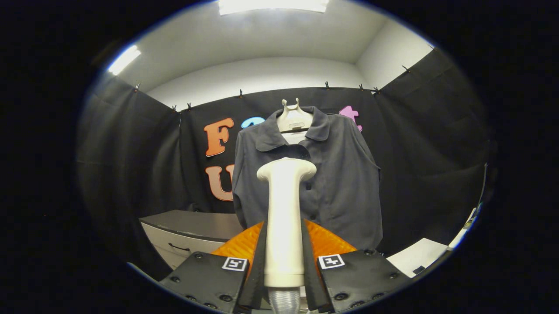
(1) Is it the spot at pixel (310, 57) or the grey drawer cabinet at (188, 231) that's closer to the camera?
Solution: grey drawer cabinet at (188, 231)
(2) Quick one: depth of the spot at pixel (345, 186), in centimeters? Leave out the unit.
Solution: 36.0
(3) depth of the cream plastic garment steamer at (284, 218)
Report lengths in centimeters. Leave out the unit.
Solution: 12.3
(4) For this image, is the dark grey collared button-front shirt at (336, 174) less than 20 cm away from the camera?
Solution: No
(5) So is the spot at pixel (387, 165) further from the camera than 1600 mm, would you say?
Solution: No
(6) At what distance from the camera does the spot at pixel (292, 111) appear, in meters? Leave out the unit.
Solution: 0.451
